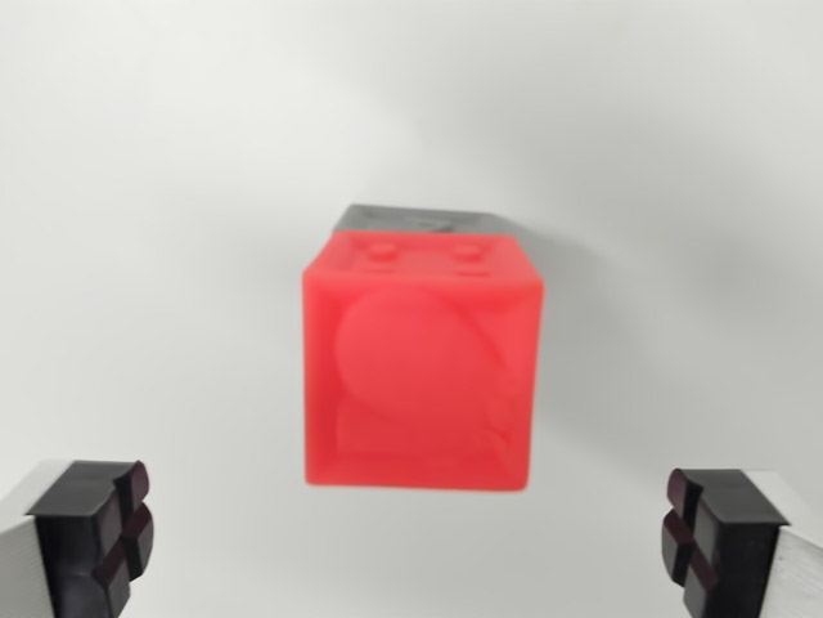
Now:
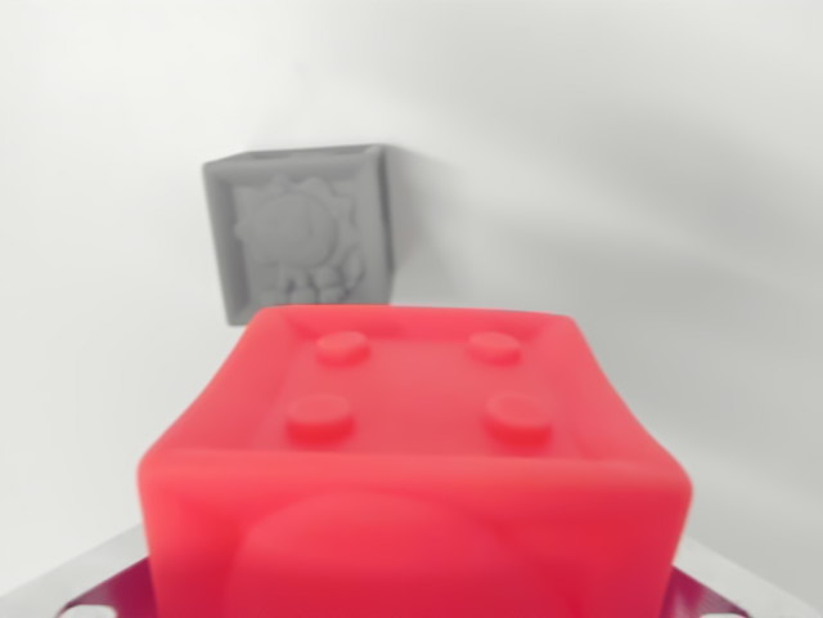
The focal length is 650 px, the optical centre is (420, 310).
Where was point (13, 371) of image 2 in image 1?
[70, 391]
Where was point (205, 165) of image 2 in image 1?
[334, 229]
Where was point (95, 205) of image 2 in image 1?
[187, 235]
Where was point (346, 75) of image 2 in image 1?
[469, 141]
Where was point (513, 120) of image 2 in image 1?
[631, 208]
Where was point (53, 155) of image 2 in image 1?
[151, 179]
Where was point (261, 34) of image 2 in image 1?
[389, 88]
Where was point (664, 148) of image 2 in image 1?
[777, 257]
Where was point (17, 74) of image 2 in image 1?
[126, 91]
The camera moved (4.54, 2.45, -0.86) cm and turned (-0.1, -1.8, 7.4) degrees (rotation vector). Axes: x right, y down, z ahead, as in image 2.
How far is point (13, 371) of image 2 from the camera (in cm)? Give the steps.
In image 1: (70, 391)
Lens distortion: small
Corrected for the turn = (70, 391) rotated by (0.1, 1.8, -7.4) degrees = (109, 431)
Parallax in x = 109 - 13 = 96 px
Pixels from centre = 109 - 420 = -311 px
Depth = (focal length * move right - pixels from centre * move ahead) / parallax = (650 * 4.54 - (-311) * (-0.86)) / 96 = (2951 - 267.46) / 96 = 2683.54 / 96 = 28.0 cm
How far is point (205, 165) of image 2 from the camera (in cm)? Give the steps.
In image 1: (334, 229)
Lens distortion: small
Corrected for the turn = (334, 229) rotated by (0.1, 1.8, -7.4) degrees = (345, 239)
Parallax in x = 345 - 205 = 140 px
Pixels from centre = 345 - 420 = -75 px
Depth = (focal length * move right - pixels from centre * move ahead) / parallax = (650 * 4.54 - (-75) * (-0.86)) / 140 = (2951 - 64.5) / 140 = 2886.5 / 140 = 20.6 cm
